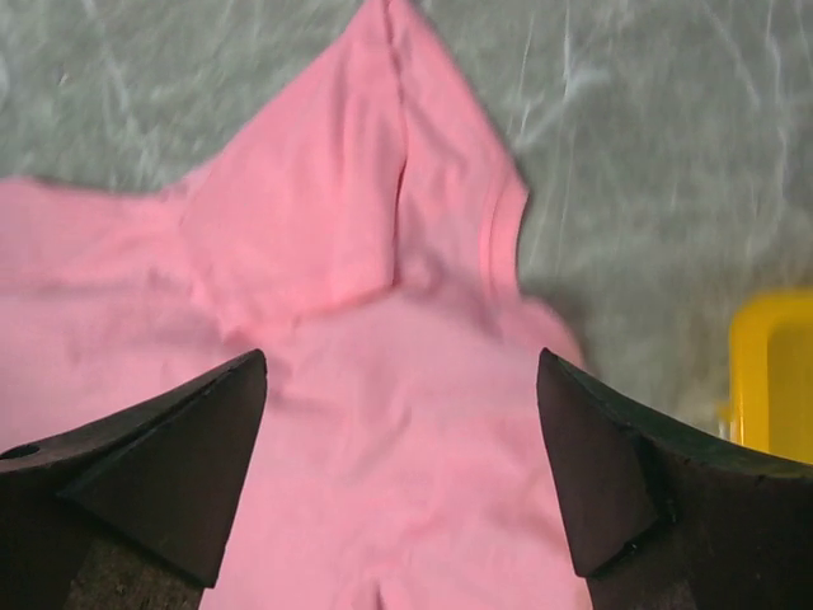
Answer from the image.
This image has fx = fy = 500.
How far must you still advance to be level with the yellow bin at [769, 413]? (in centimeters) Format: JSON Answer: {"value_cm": 1.4}
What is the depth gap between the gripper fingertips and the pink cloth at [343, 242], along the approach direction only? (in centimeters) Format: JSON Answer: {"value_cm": 14.9}
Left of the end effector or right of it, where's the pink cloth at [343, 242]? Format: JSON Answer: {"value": "left"}
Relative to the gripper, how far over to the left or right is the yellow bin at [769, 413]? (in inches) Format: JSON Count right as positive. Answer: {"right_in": 5.9}
